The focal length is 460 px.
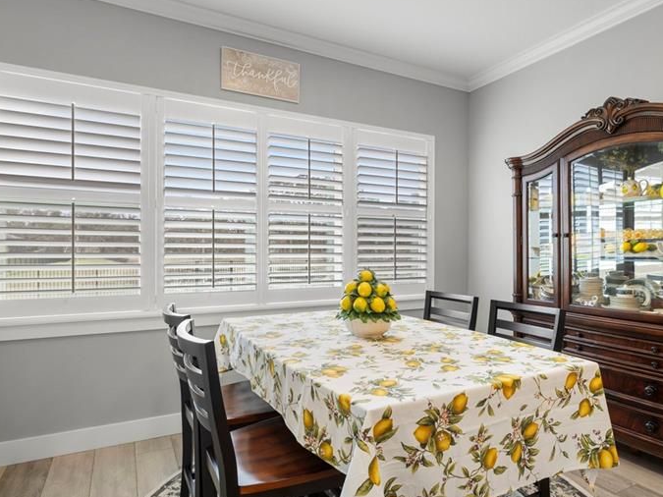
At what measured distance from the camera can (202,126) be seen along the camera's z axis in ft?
10.3

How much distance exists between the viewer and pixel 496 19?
3087 mm

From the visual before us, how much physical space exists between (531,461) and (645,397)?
61.2 inches

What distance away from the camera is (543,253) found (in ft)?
10.1

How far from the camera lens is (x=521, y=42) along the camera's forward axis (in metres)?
3.43

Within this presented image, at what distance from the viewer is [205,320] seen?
3.11 m

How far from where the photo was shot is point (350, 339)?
195cm

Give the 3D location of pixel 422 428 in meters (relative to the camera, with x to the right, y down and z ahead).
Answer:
(0.23, 0.46, 1.16)

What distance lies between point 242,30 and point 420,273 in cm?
232

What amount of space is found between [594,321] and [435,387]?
73.0 inches

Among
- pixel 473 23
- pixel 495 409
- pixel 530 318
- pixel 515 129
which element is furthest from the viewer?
pixel 515 129

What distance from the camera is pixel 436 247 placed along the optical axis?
13.3 feet

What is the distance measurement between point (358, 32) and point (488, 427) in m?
2.90

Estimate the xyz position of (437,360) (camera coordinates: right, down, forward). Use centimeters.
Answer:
(36, 38, 156)

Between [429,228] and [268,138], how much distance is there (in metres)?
1.59

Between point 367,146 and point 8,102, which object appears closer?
point 8,102

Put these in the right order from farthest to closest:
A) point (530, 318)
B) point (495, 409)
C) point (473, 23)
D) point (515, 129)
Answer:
1. point (515, 129)
2. point (473, 23)
3. point (530, 318)
4. point (495, 409)

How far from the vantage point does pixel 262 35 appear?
3.27m

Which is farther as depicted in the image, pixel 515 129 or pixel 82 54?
pixel 515 129

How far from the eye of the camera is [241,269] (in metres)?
3.25

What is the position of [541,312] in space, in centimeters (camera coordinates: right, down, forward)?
(94, 29, 201)

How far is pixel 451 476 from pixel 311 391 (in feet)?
1.44

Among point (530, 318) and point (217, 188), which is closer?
point (530, 318)
